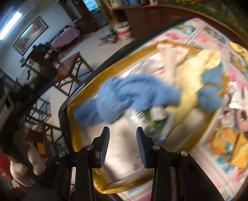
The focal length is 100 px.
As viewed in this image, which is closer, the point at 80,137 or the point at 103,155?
the point at 103,155

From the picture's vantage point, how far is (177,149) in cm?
11.3

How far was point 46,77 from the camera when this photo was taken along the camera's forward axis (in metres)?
0.086

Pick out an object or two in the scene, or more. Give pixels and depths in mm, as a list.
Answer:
- packets (149, 122): 131 mm
- blue towel (127, 99): 136 mm

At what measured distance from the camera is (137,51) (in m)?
0.183

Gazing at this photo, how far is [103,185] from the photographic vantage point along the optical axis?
97 mm

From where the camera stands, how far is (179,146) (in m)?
0.116

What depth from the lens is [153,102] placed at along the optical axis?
0.123 m

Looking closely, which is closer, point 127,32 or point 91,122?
point 91,122

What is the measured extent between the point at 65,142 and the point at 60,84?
121.5 cm

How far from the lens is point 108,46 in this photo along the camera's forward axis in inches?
67.62

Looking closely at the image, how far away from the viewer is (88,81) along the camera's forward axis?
9.57 inches

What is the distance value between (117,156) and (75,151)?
0.231 ft

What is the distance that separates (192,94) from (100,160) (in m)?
0.144

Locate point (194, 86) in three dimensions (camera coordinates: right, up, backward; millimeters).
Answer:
(107, 28, -111)

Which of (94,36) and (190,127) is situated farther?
(94,36)

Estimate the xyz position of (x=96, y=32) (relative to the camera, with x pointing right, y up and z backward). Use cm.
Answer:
(-91.2, 248.2, -250.5)

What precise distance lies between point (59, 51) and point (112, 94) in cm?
388.5
